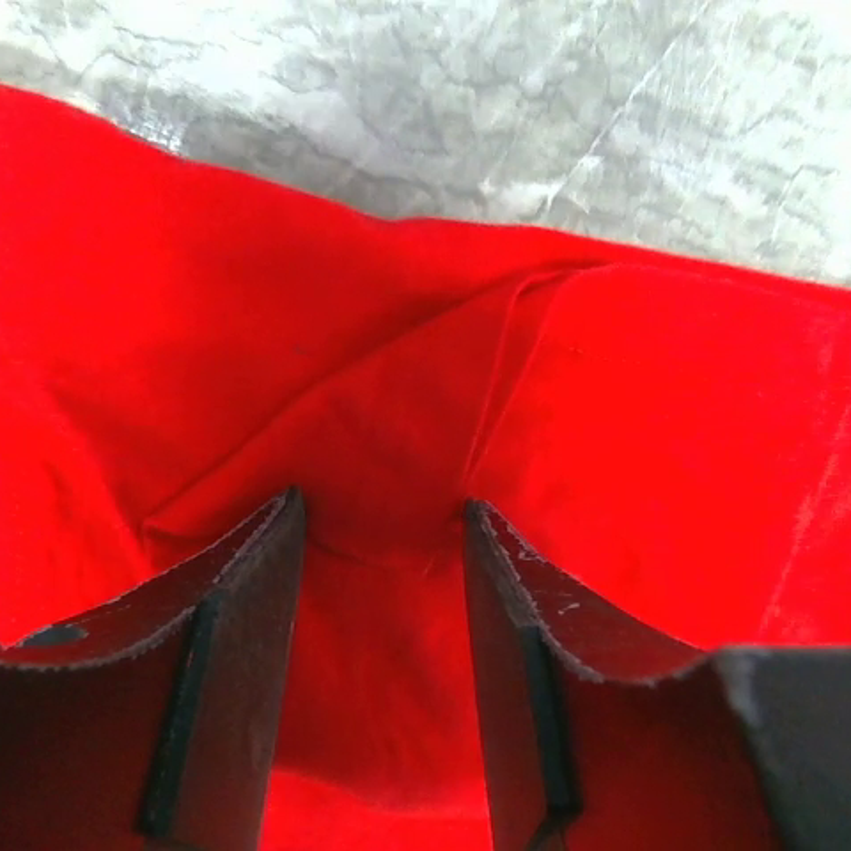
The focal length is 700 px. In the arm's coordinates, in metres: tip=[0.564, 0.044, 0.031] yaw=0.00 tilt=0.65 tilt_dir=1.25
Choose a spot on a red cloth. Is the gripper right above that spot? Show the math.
Red cloth: pixel (116, 341)
Going straight down, the gripper lands at: (382, 510)
Error right in the image ≈ -0.050 m
Error up in the image ≈ 0.038 m
Image right, in the arm's axes = (cos(yaw), sin(yaw)) = (cos(0.00), sin(0.00)) = (1.000, 0.000)
Image up, in the arm's axes = (-sin(yaw), cos(yaw)) = (0.000, 1.000)
Move = error right * image right + error up * image up = -0.050 * (1.000, 0.000) + 0.038 * (0.000, 1.000) = (-0.050, 0.038) m
Goal = tip + move = (0.564, 0.044) + (-0.050, 0.038) = (0.514, 0.082) m
Distance to move = sqrt((-0.050)^2 + 0.038^2) = 0.063 m
Lined up (within 0.02 m)? 0.063 >= 0.02, so no
